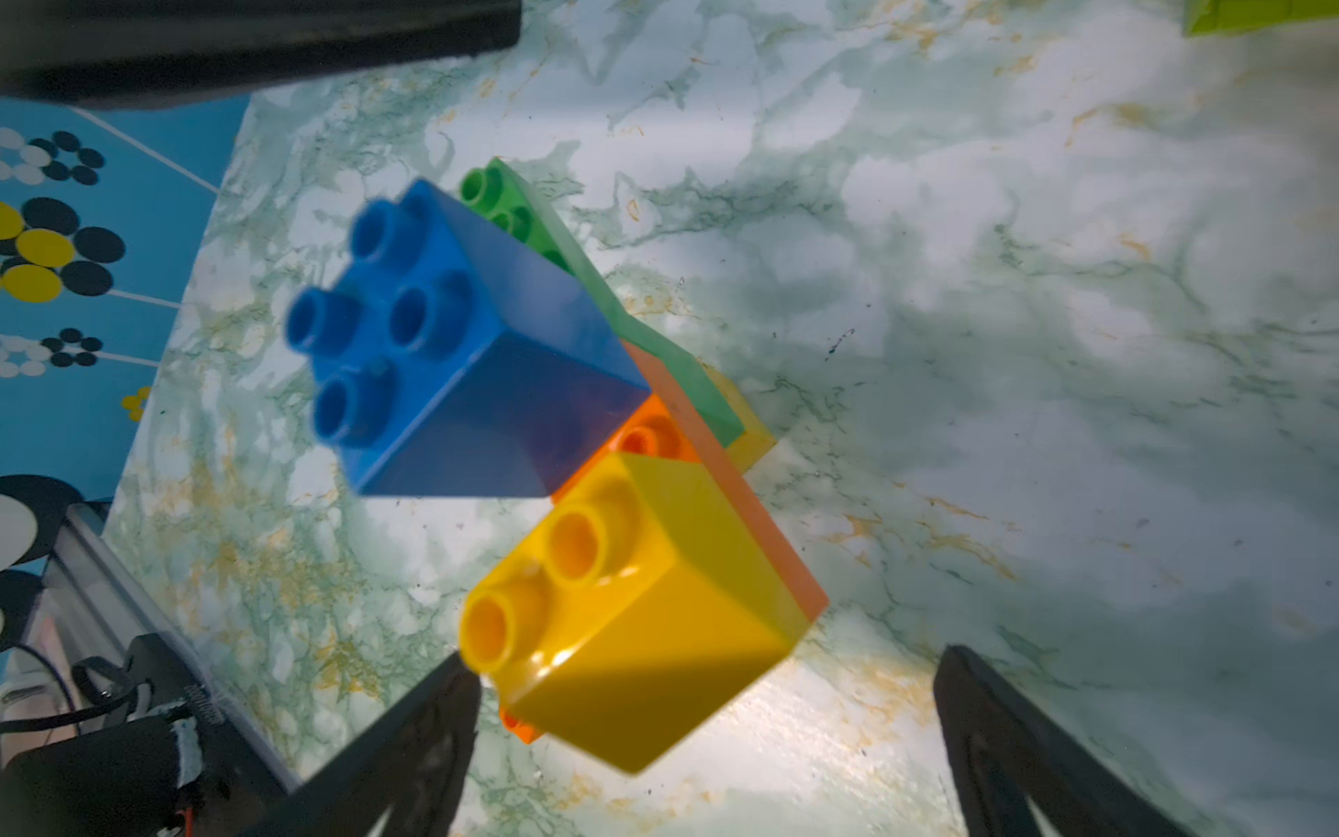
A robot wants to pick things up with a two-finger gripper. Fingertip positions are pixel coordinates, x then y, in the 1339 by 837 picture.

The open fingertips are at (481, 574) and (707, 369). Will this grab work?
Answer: Yes

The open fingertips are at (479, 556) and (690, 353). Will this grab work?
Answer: Yes

